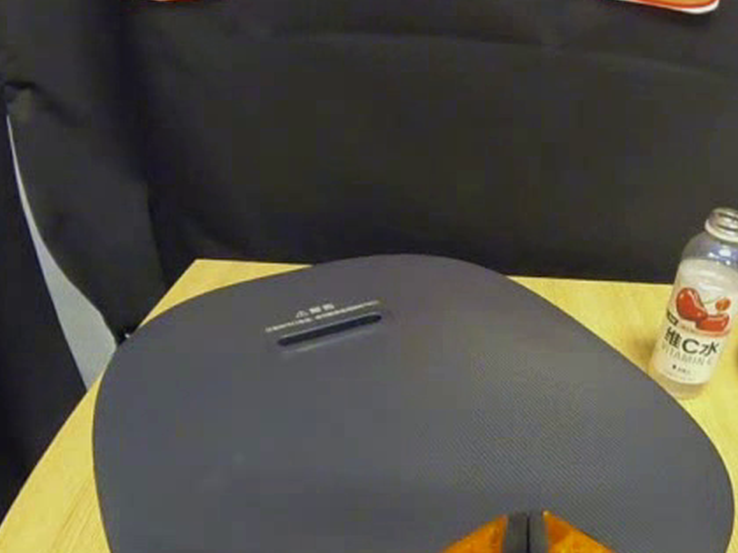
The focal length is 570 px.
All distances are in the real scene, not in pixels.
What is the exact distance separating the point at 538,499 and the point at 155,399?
15.4 cm

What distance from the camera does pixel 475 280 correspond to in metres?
0.266

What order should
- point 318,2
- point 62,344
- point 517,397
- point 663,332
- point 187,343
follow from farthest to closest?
point 62,344, point 318,2, point 663,332, point 187,343, point 517,397

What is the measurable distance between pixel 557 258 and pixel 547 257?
0.014 metres

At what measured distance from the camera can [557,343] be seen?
224mm

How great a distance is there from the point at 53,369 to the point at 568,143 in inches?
37.05

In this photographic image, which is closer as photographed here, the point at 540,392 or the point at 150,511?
the point at 150,511

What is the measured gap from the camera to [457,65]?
569 mm

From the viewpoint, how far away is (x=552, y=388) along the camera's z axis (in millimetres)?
203

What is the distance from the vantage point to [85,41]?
0.686 m

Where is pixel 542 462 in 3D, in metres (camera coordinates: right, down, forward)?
(0.056, 0.072, 0.174)

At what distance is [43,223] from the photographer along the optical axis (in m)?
0.850

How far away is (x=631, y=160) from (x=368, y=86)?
1.052 ft

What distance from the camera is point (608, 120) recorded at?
1.864ft

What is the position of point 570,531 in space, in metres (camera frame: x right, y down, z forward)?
(0.050, 0.077, 0.128)

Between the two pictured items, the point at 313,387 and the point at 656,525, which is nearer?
the point at 656,525

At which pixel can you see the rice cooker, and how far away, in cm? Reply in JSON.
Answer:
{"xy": [373, 425], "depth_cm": 19.7}

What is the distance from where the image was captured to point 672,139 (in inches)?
22.10
